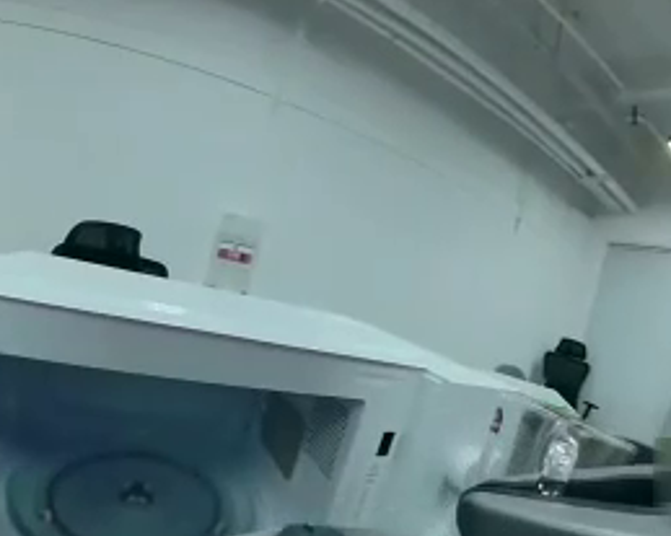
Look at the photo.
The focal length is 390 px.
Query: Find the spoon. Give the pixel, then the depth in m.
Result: Spoon not found.
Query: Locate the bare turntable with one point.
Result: [123, 493]
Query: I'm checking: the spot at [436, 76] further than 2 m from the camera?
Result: Yep.
